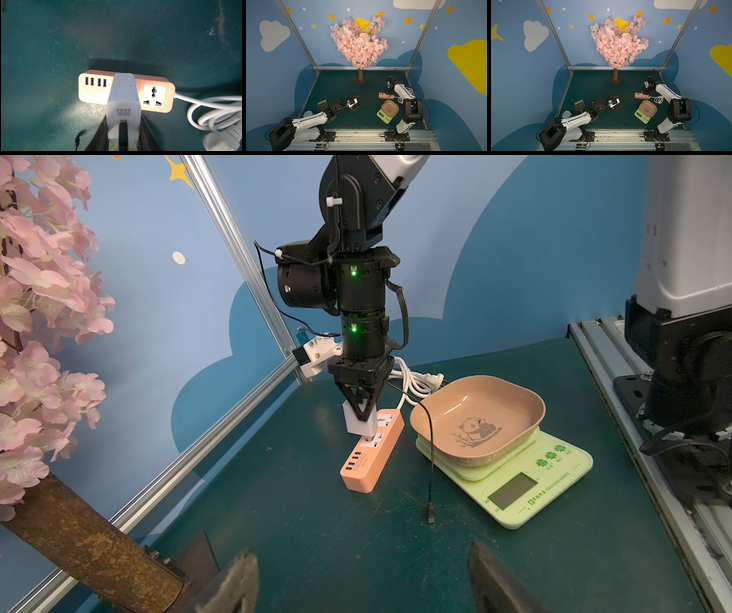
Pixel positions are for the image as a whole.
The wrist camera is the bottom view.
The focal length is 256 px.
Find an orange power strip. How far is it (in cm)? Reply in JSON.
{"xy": [356, 476], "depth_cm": 36.7}
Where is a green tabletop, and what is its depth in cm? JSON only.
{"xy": [316, 532], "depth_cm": 35.5}
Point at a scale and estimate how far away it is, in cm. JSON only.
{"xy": [546, 472], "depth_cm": 28.7}
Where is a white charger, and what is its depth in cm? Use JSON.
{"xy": [358, 426], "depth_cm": 39.9}
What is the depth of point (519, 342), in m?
0.56
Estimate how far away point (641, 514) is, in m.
0.24
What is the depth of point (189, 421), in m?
0.55
